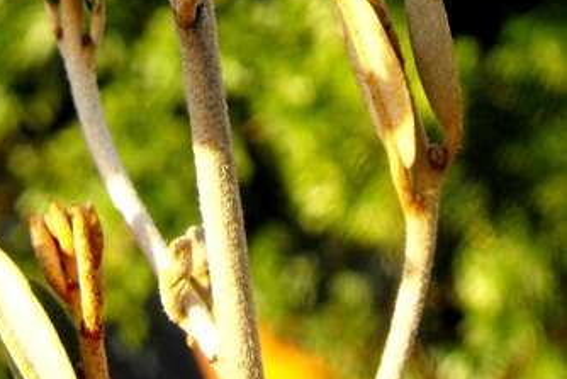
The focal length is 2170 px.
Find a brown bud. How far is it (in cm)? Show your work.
Location: (87, 267)
Opposite edges: (80, 204), (94, 333)
Apparent size = sqrt((94 - 80)^2 + (333 - 204)^2) = 130 px
Real size ≈ 1.1 cm
Distance from the camera = focal length * real size / apparent size = 2170 * 1.1 / 130 = 18.4 cm
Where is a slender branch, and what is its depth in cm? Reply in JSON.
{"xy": [116, 165], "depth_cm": 19.3}
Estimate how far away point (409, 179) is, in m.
0.181
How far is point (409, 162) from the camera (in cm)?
18.1
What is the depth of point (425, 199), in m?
0.182
